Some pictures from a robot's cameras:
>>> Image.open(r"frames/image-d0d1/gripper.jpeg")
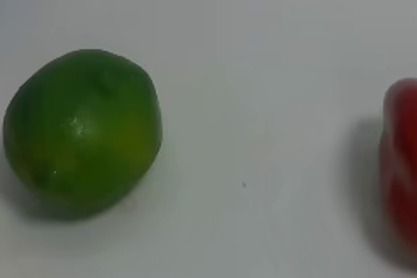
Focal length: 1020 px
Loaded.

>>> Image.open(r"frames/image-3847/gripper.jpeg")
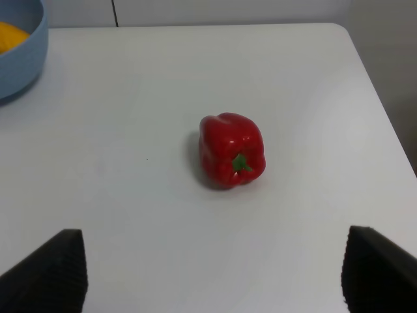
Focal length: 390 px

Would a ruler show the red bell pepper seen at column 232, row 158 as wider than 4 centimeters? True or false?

True

